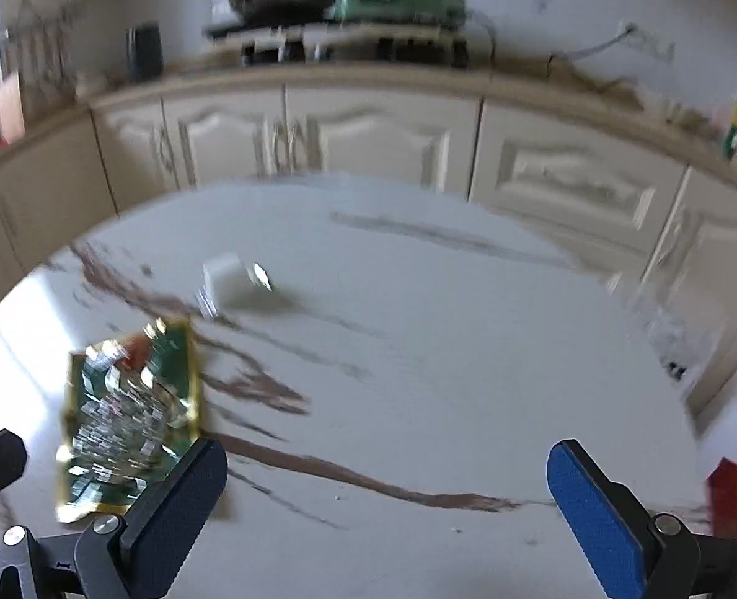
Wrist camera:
Estimate the true distance between pixel x=379, y=567 and pixel x=446, y=158. Answer in mm. Number only.
684
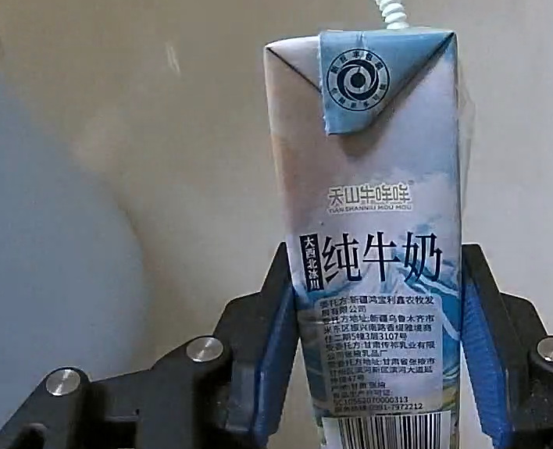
Estimate the true distance between pixel x=404, y=204 and pixel x=386, y=254. Answer in mm. Number only.
11
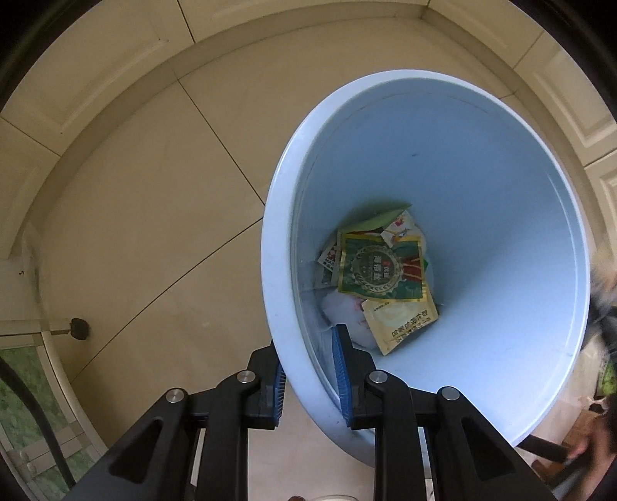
Estimate the true distance between pixel x=237, y=287 and pixel x=122, y=387. Answer in mm. Number only.
349
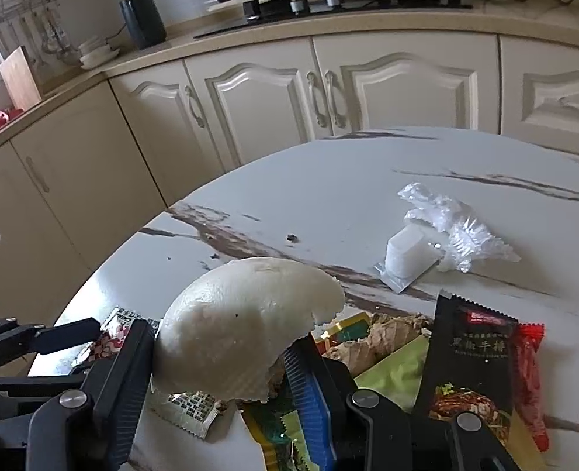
Estimate the true distance between pixel x=269, y=123 and pixel x=63, y=423. Answer in mm. Number only.
922
